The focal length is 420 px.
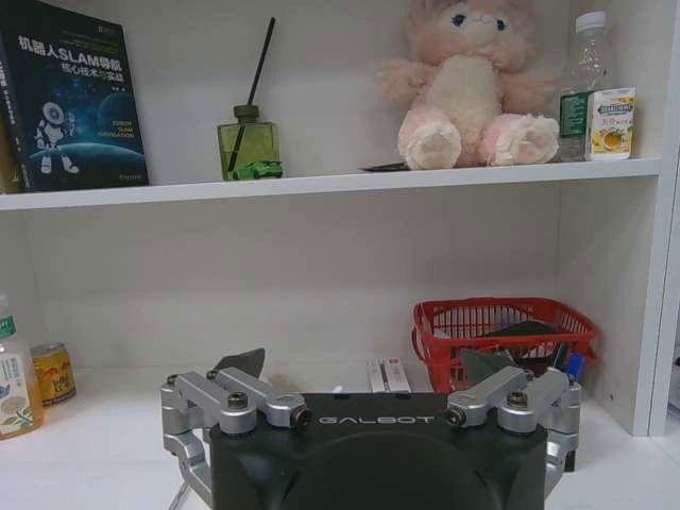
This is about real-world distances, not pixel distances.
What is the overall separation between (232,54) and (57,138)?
10.89 inches

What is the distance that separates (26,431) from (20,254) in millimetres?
305

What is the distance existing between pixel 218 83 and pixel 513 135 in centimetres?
45.2

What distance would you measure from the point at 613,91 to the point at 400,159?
29.0 centimetres

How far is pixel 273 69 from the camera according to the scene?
0.65 metres

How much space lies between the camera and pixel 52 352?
639mm

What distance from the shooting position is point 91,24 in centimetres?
59.8

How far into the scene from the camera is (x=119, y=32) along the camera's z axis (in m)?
0.63

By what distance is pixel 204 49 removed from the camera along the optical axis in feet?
2.12

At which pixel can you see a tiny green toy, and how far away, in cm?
(257, 171), 50.0 cm

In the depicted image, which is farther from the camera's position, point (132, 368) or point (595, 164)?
point (132, 368)

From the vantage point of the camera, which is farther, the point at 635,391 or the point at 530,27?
the point at 530,27

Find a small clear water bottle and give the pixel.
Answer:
(590,74)

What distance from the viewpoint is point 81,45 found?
0.58 metres

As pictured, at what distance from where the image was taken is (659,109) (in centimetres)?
43.8

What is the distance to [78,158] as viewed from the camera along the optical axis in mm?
574

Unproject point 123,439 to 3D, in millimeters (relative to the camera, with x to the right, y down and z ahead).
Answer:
(-290, 236, 552)

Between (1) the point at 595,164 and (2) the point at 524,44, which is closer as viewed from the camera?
(1) the point at 595,164

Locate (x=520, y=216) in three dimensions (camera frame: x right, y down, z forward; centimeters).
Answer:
(28.8, -7.4, 67.8)
